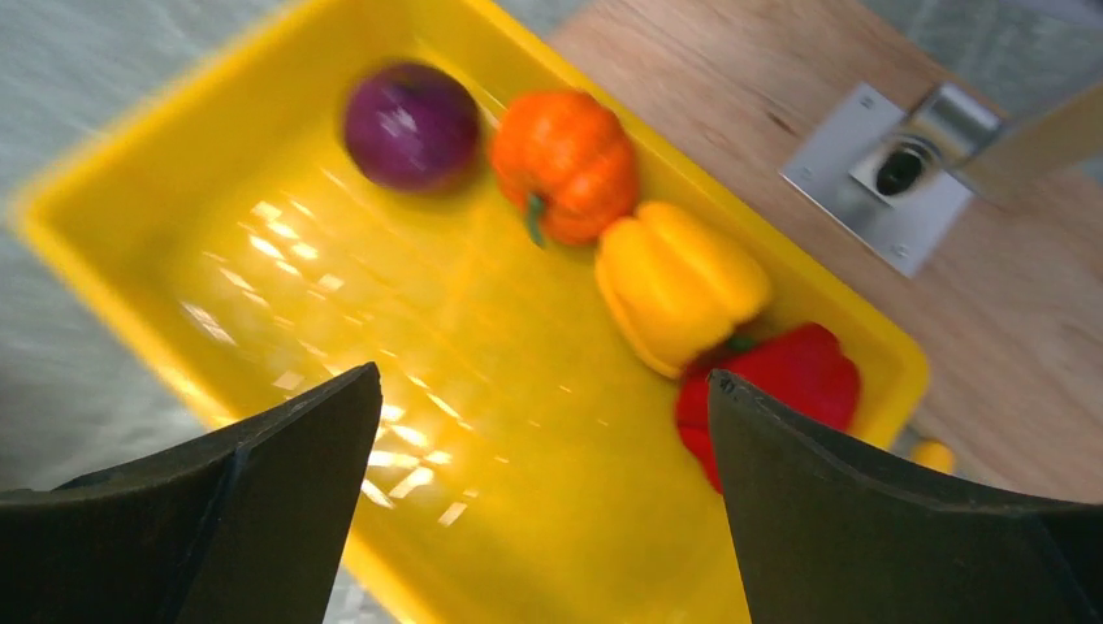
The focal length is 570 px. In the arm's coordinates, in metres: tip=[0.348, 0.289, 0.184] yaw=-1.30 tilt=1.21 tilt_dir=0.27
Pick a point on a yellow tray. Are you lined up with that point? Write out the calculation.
Yellow tray: pixel (429, 429)
Spot straight below the gripper: (546, 444)
Gap right in the image: about -0.062 m
Gap up in the image: about 0.007 m
Image right, in the arm's axes = (cos(yaw), sin(yaw)) = (cos(-1.30), sin(-1.30)) = (0.267, -0.964)
Image up, in the arm's axes = (-sin(yaw), cos(yaw)) = (0.964, 0.267)
Move = gap right * image right + gap up * image up = -0.062 * (0.267, -0.964) + 0.007 * (0.964, 0.267) = (-0.010, 0.062) m
New position = tip + move = (0.348, 0.289) + (-0.010, 0.062) = (0.338, 0.351) m
Length of the move = sqrt((-0.010)^2 + 0.062^2) = 0.063 m
Lined up (within 0.02 m)? 0.063 >= 0.02, so no
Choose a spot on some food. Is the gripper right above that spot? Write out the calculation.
Food: pixel (677, 280)
Spot straight below the gripper: (546, 444)
Gap right in the image: about 0.061 m
Gap up in the image: about 0.070 m
Image right, in the arm's axes = (cos(yaw), sin(yaw)) = (cos(-1.30), sin(-1.30)) = (0.267, -0.964)
Image up, in the arm's axes = (-sin(yaw), cos(yaw)) = (0.964, 0.267)
Move = gap right * image right + gap up * image up = 0.061 * (0.267, -0.964) + 0.070 * (0.964, 0.267) = (0.084, -0.040) m
New position = tip + move = (0.348, 0.289) + (0.084, -0.040) = (0.432, 0.249) m
Length of the move = sqrt(0.084^2 + (-0.040)^2) = 0.093 m
Lined up (within 0.02 m)? 0.093 >= 0.02, so no
